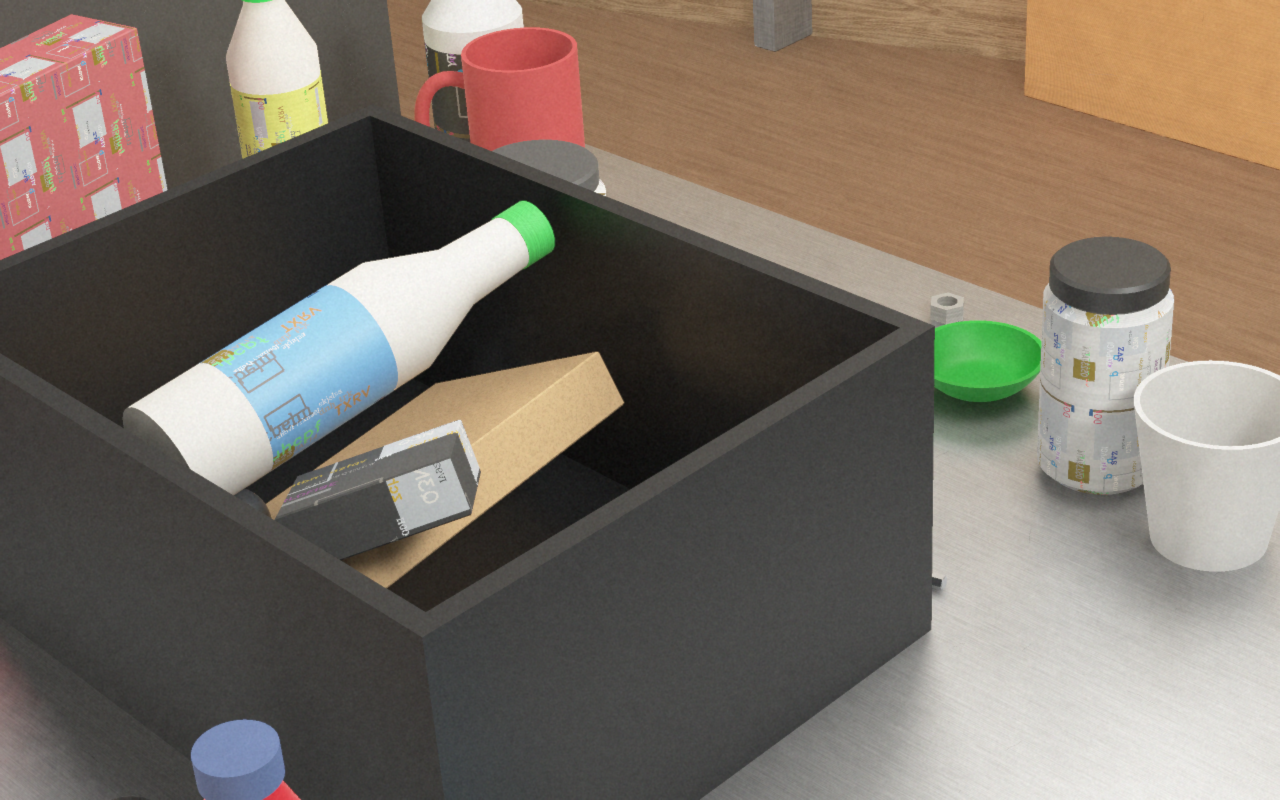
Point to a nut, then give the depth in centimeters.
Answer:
(947,308), 132.8 centimeters

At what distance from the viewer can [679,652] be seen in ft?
3.067

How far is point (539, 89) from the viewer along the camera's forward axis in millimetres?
1434

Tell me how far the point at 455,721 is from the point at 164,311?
1.347 feet

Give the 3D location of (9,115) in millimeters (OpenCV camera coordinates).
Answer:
(-361, -163, 1269)

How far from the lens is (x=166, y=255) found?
1.161 m

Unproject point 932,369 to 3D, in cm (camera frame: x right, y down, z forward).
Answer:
(13.2, -1.4, 100.1)

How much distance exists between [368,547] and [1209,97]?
266.3 centimetres

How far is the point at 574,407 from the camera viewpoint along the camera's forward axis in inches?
43.45

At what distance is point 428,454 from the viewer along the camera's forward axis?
3.225ft

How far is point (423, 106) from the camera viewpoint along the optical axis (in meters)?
1.477

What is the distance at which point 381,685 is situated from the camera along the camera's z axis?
2.807 ft

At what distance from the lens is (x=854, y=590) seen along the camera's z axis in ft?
3.335

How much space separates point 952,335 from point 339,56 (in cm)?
61.6

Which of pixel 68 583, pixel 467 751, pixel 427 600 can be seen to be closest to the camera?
pixel 467 751

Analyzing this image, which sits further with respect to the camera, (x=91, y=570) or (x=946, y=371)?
(x=946, y=371)

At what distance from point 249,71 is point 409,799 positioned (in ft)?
2.230

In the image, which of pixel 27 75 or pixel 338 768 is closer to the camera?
pixel 338 768

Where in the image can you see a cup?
(1205, 482)
